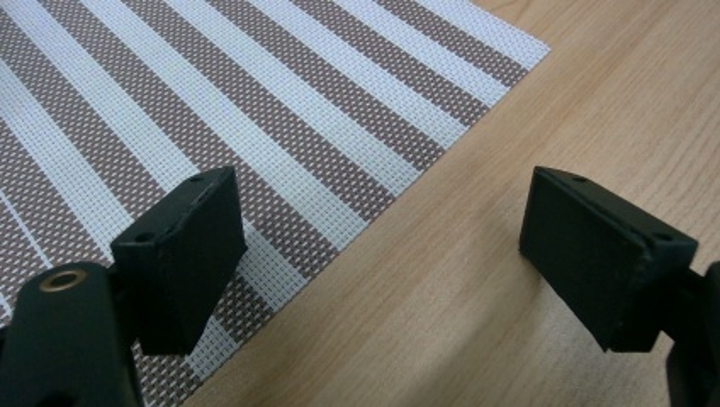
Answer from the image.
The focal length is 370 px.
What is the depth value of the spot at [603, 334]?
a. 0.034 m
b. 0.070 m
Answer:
b
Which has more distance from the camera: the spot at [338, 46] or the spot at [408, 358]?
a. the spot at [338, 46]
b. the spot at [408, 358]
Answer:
a
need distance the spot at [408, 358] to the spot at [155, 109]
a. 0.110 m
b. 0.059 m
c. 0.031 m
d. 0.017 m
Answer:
a
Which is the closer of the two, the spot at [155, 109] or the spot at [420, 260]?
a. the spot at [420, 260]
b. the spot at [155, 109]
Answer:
a
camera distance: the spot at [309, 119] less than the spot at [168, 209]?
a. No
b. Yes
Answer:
a
